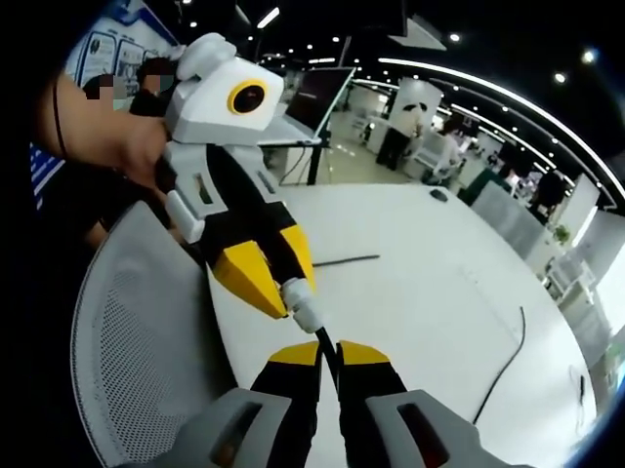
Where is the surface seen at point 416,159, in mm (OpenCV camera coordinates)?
(1418, -1255, 2695)

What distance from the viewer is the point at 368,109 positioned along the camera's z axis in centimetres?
446.2

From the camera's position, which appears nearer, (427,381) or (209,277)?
(427,381)

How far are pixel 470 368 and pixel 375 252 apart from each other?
33.7 cm

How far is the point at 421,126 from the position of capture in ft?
9.02

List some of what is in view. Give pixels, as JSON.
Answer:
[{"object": "thin black cable", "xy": [324, 341]}]

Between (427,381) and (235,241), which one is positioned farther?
(427,381)

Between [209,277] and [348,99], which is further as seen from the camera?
[348,99]

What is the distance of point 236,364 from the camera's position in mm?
226

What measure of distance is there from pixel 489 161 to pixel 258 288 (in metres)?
6.14

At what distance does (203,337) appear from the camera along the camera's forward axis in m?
0.25

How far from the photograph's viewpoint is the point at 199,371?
202 millimetres

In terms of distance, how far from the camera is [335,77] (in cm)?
45.0

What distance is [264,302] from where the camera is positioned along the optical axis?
0.352 feet

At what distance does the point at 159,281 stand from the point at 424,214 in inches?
30.30

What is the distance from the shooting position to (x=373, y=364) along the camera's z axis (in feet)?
0.25

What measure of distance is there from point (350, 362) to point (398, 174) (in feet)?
12.58

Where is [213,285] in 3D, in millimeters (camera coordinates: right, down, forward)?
(-181, 71, 306)
